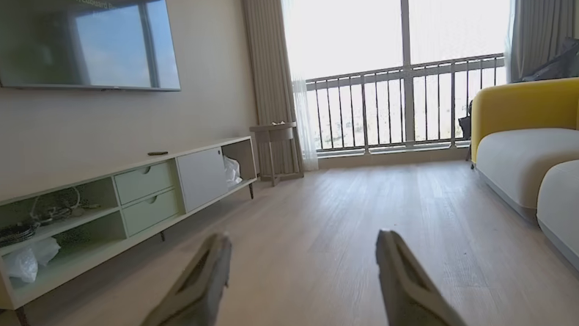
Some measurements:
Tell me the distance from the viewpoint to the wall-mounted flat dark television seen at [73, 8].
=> Approximately 169.4 cm.
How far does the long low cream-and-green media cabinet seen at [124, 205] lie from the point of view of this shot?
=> It's 157.1 cm away.
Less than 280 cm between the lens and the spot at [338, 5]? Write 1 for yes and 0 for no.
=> 0
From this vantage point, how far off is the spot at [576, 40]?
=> It's 245.7 cm away.
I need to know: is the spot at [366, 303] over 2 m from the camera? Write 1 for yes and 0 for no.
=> 0
